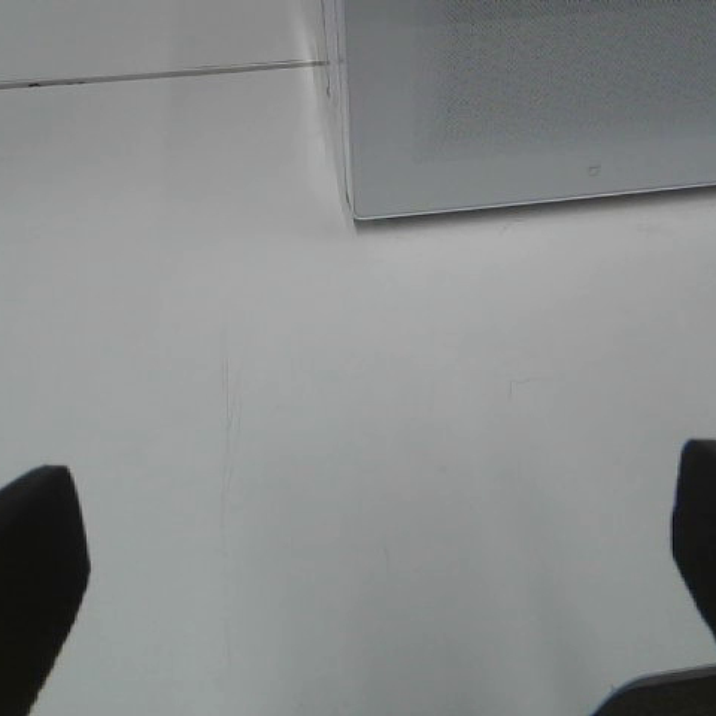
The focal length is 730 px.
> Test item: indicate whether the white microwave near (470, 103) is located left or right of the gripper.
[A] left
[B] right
[B] right
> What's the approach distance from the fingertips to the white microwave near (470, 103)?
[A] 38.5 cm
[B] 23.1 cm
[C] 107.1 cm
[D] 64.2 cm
[A] 38.5 cm
